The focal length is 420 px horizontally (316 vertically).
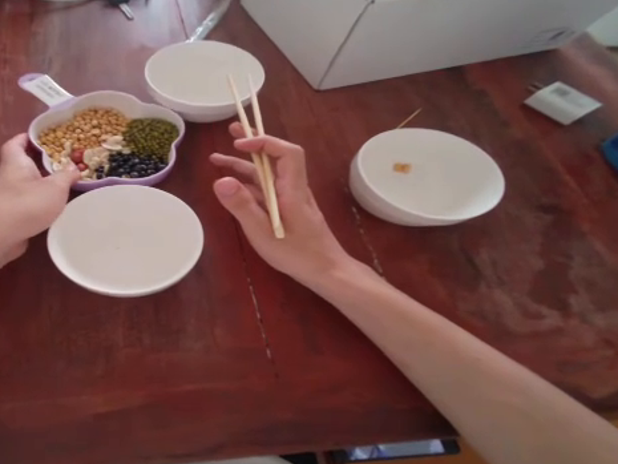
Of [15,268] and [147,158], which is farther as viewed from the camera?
[147,158]

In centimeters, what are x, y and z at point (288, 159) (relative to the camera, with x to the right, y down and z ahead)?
(-1.6, -7.1, 32.5)

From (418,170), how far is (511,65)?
1.081ft

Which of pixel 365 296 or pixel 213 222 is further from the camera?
pixel 213 222

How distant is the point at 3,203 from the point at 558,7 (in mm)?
616

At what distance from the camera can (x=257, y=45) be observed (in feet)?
1.753

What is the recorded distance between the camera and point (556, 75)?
638mm

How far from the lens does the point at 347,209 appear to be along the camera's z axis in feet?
1.447

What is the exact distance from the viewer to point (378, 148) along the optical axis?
1.327ft

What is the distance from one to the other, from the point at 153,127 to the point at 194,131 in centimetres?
5.3

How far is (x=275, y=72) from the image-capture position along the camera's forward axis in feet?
1.695

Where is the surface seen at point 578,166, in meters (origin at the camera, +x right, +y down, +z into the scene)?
(0.255, -0.089, 0.555)

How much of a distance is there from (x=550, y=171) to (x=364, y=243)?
234mm

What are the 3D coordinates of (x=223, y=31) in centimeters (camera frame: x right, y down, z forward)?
(-10.5, -33.8, 52.9)

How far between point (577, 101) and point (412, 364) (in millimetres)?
436

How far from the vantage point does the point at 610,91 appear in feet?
2.112

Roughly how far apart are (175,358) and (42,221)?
0.572 ft

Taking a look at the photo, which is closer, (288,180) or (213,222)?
(288,180)

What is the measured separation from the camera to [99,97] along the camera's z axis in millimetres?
390

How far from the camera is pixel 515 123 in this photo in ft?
1.864

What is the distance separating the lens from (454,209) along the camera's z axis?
400 millimetres
